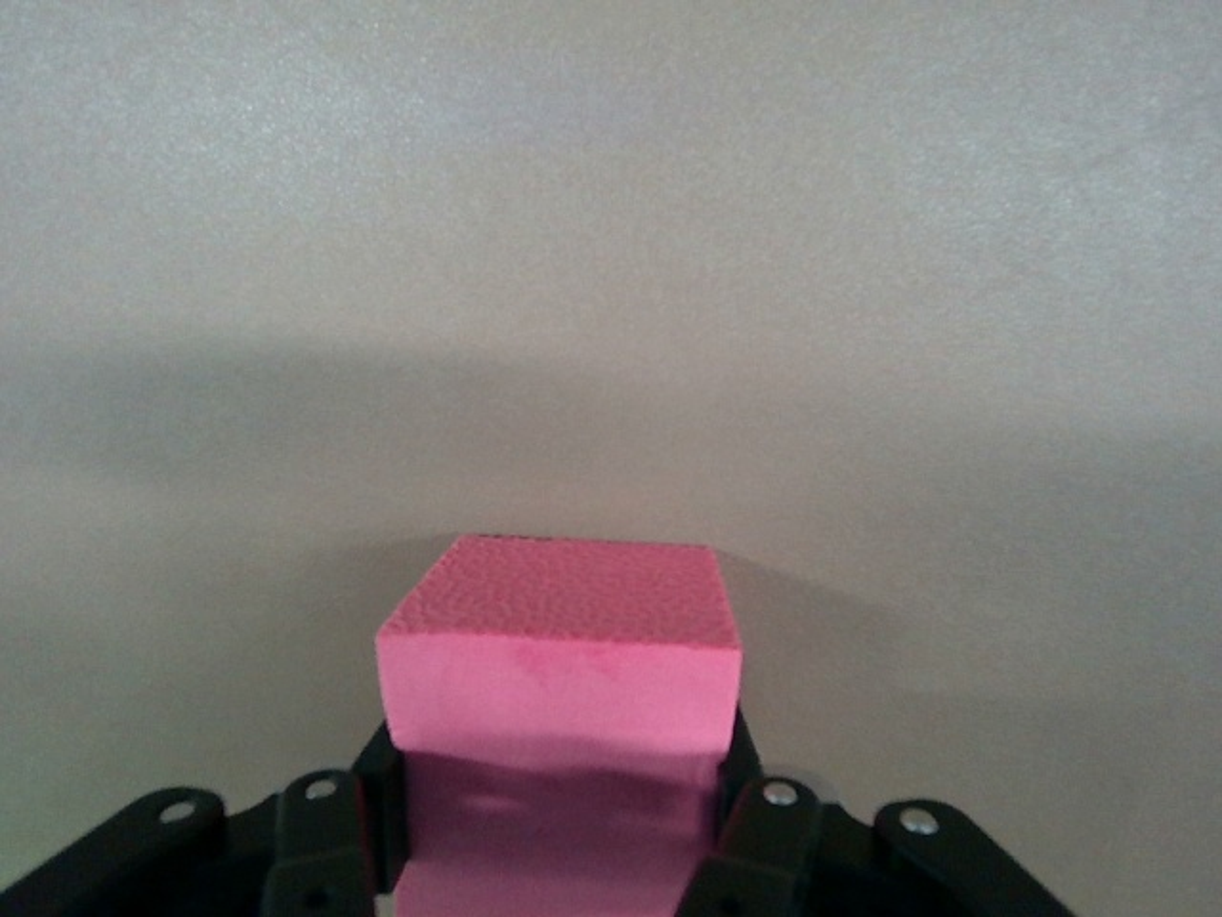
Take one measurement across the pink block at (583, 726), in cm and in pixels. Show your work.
Actual size ≈ 5.7 cm
Edges: (390, 726), (730, 726)
Apparent size = 730 - 390 = 340 px
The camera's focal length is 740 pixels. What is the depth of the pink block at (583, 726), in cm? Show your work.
Distance from the camera = focal length · actual size / apparent size = 740 · 5.7 / 340 = 12.4 cm
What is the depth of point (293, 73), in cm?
15.8
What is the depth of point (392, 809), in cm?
12.6
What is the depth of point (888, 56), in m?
0.147
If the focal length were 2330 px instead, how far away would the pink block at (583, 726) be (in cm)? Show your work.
Distance from the camera = focal length · actual size / apparent size = 2330 · 5.7 / 340 = 39.1 cm
